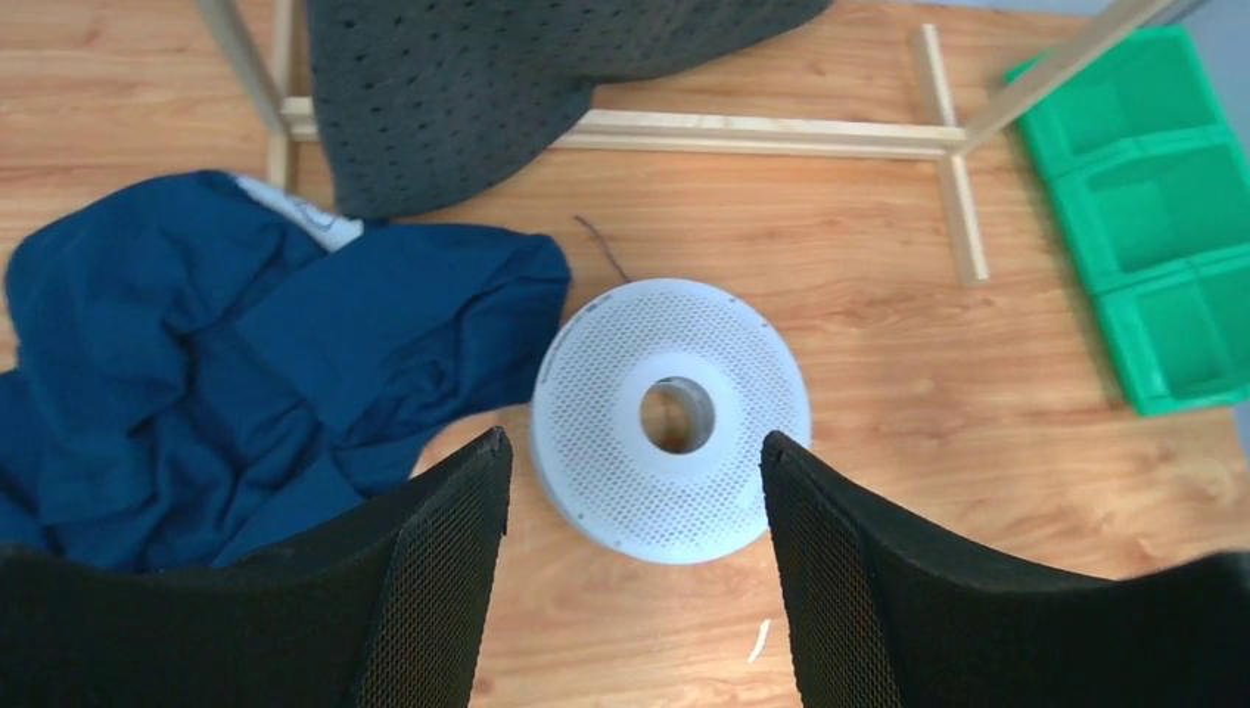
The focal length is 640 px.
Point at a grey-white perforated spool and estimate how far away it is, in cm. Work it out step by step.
Position in the image: (669, 508)
Edge pixels: (604, 545), (729, 296)
Size in the image = sqrt((729 - 604)^2 + (545 - 296)^2) = 279 px
True size ≈ 19.8 cm
Distance = focal length * true size / size in the image = 640 * 19.8 / 279 = 45.4 cm
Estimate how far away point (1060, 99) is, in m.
0.681
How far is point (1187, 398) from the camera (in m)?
0.567
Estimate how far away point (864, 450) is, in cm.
54.3
